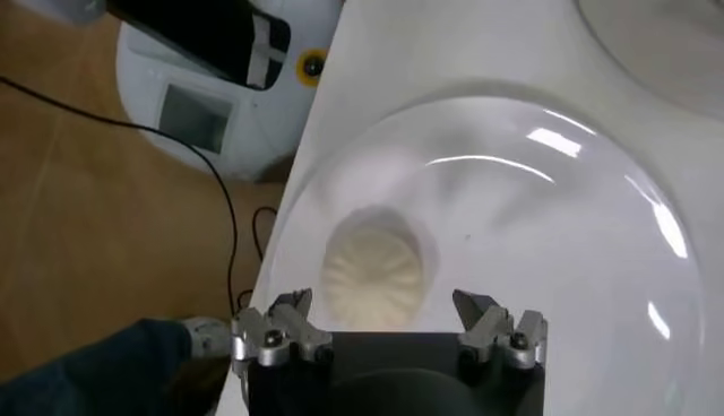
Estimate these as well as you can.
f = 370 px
Prompt: How far from the camera would you say the steamed baozi at [372, 268] is (cm)? Round it. Just the number.
Response: 26

Prompt: Give me the depth of the spot at [411, 50]. [cm] Round it. Just the number.
Response: 31

Prompt: How far back from the lens is the spot at [497, 146] (cm)? Round it. Just the number.
Response: 29

Prompt: Any idea how far the spot at [31, 312] is from the steamed baozi at [372, 268] (cm)? Round it. Just the number.
Response: 144

Prompt: the depth at the spot at [582, 181] (cm)? Round it. Just the number.
Response: 28

Prompt: If you stretched a string from the spot at [283, 157] straight to the spot at [411, 50], how long would it be (cm)? Round it. Just the number.
Response: 62

